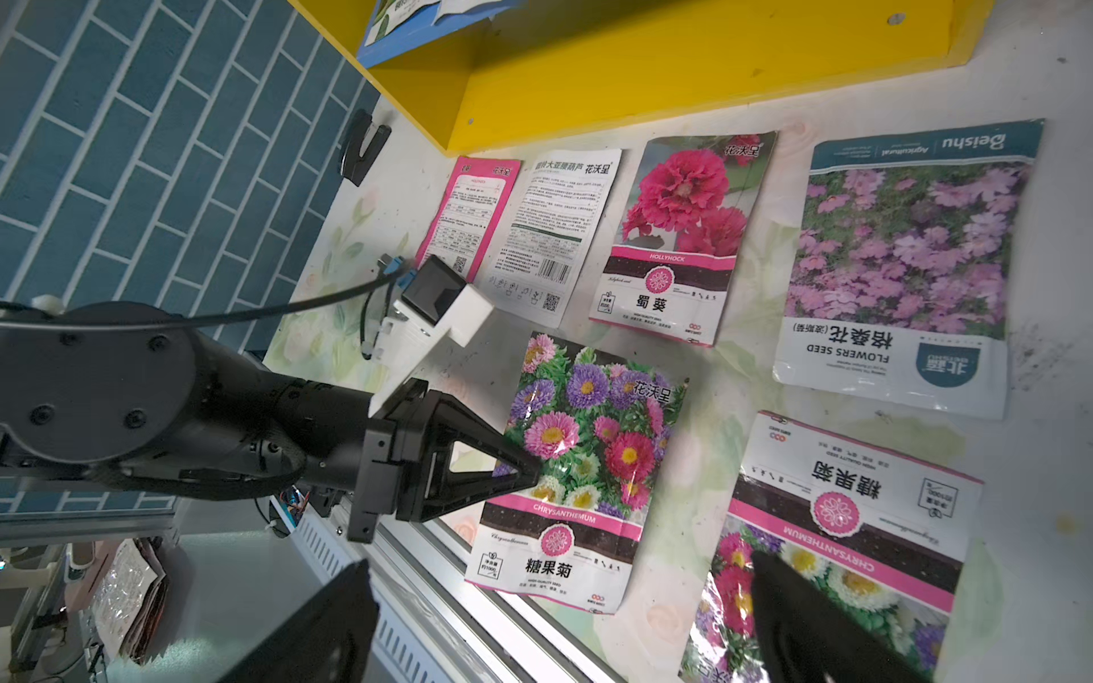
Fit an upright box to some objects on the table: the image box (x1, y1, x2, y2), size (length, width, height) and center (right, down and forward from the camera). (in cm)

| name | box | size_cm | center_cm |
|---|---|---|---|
| flower seed packet | [465, 334, 687, 614] | [15.9, 8.7, 9.6] | [2.7, 9.1, 26.2] |

